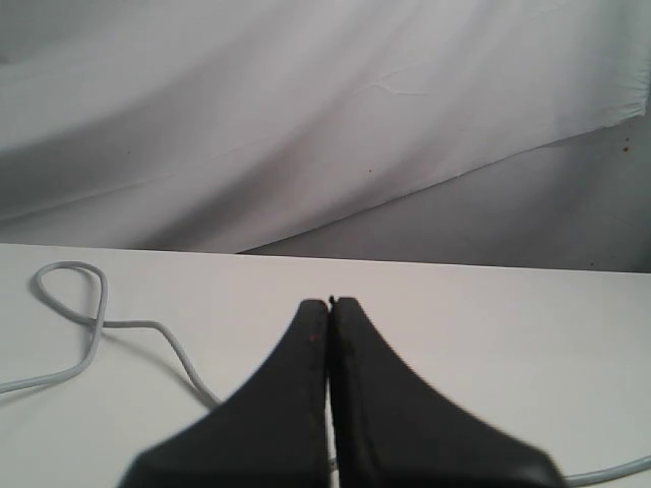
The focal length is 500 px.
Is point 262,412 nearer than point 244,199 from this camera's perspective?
Yes

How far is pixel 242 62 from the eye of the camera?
2.608ft

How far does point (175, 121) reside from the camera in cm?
81.0

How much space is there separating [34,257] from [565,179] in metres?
0.946

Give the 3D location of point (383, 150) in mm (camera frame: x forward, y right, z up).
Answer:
(908, 109, 128)

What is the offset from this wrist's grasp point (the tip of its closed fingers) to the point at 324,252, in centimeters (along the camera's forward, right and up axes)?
(86.6, 0.1, -3.0)

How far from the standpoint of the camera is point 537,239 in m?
1.071

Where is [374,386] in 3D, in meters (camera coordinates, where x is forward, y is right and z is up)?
(0.077, 0.008, -0.025)

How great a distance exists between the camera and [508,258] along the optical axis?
1.077 meters

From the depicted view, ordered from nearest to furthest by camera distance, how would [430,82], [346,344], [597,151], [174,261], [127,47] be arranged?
1. [346,344]
2. [174,261]
3. [127,47]
4. [430,82]
5. [597,151]

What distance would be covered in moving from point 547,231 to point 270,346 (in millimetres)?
784

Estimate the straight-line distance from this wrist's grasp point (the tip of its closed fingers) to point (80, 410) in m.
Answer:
0.354

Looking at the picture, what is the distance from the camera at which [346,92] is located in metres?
0.846

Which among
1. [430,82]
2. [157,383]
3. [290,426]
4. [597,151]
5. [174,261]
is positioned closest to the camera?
[290,426]

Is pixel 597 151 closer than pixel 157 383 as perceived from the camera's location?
No

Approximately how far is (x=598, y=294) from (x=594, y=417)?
27.6 cm

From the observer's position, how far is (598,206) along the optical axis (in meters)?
1.066

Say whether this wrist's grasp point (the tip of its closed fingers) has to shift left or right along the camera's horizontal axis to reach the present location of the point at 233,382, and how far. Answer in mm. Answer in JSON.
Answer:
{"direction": "left", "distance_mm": 81}

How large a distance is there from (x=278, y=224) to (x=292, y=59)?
0.962 feet

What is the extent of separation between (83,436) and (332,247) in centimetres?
65.1

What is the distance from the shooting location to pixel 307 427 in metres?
0.064

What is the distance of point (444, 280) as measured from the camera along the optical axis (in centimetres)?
67.2

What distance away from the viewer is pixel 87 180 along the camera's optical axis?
820 mm

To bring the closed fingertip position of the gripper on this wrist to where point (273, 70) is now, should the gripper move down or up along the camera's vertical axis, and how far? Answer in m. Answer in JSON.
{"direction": "up", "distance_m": 0.275}

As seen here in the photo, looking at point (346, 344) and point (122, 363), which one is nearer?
point (346, 344)

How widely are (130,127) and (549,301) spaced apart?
664 millimetres

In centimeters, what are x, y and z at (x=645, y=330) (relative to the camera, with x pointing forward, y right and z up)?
(59.5, 37.9, -12.9)
